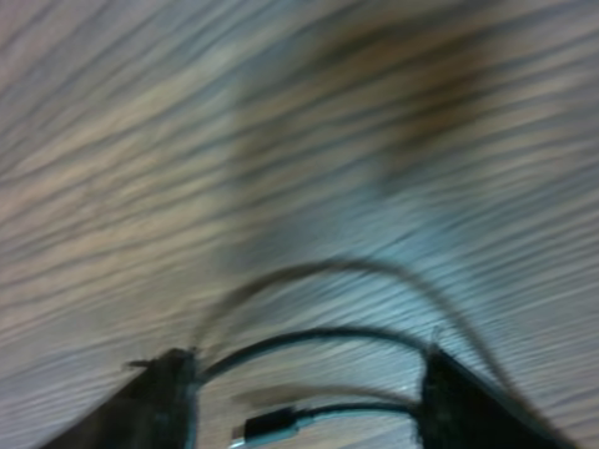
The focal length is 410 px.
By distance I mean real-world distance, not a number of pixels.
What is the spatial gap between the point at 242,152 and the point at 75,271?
0.083 metres

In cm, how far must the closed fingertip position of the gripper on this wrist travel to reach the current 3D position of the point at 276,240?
5.1

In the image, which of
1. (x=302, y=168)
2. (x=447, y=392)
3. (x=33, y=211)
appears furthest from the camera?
(x=33, y=211)

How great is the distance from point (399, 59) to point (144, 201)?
9.1cm

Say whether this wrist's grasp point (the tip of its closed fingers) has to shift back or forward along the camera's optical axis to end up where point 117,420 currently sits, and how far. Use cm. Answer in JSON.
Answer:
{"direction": "back", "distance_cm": 3.4}

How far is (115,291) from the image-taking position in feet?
0.511

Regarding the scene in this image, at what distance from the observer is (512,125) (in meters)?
0.108

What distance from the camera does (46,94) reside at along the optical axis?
0.122 meters

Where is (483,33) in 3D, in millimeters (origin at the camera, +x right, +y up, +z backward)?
(46, 48, -99)

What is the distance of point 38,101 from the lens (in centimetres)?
12.3

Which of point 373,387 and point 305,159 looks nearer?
point 305,159

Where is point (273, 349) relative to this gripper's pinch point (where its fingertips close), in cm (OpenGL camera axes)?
(-1.3, -1.5, -6.5)

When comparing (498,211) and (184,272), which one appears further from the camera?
(184,272)

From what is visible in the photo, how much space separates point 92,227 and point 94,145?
31mm

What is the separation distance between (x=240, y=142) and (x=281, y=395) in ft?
0.362

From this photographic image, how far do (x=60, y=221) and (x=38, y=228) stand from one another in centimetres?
1.0

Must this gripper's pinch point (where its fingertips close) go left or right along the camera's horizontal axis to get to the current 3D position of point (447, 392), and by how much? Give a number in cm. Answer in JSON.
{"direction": "right", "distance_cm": 2.5}

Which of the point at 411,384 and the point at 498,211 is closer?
the point at 498,211

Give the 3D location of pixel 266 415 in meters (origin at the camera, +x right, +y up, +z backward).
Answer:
(-0.014, -0.085, -0.180)

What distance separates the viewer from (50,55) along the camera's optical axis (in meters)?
0.116

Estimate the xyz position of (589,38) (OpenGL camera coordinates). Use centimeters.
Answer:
(7.2, 4.6, -9.6)

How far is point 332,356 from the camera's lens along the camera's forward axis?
0.517ft

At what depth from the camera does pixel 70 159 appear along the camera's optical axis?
0.131 m

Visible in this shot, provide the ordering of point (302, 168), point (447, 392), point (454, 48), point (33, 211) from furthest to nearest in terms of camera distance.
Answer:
point (33, 211) → point (302, 168) → point (454, 48) → point (447, 392)

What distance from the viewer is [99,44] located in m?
0.113

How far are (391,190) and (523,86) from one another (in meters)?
0.044

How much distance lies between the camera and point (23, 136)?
0.425 feet
